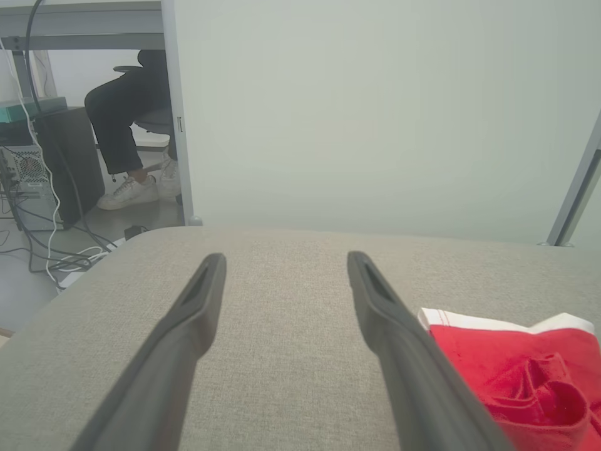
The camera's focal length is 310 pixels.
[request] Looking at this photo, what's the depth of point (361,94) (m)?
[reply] Point (361,94) has a depth from the camera of 0.720 metres.
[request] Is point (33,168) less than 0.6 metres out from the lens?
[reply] no
